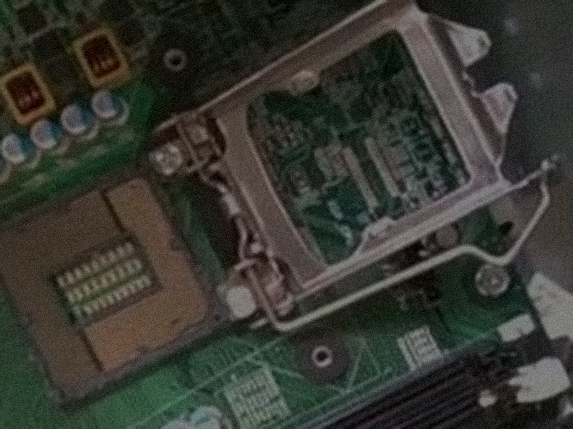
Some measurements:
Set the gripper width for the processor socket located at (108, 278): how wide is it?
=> 0.039 m
